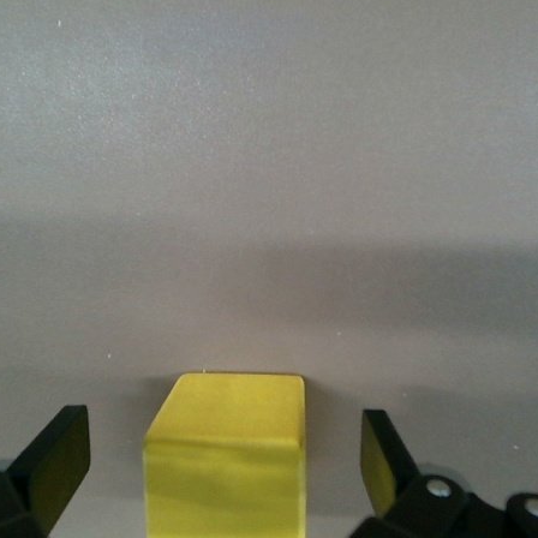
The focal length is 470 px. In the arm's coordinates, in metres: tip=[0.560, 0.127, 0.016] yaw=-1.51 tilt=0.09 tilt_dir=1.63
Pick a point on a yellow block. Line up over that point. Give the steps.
Yellow block: at (223, 456)
Going straight down, the gripper lands at: (229, 420)
Offset right in the image ~ 0.002 m
Offset up in the image ~ 0.002 m
Image right, in the arm's axes = (cos(yaw), sin(yaw)) = (cos(-1.51), sin(-1.51)) = (0.061, -0.998)
Image up, in the arm's axes = (-sin(yaw), cos(yaw)) = (0.998, 0.061)
Move = offset right * image right + offset up * image up = 0.002 * (0.061, -0.998) + 0.002 * (0.998, 0.061) = (0.002, -0.002) m
New position = tip + move = (0.560, 0.127) + (0.002, -0.002) = (0.562, 0.125) m
Distance to move = sqrt(0.002**2 + (-0.002)**2) = 0.003 m
Lined up before moving (within 0.02 m)? 0.003 < 0.02, so yes
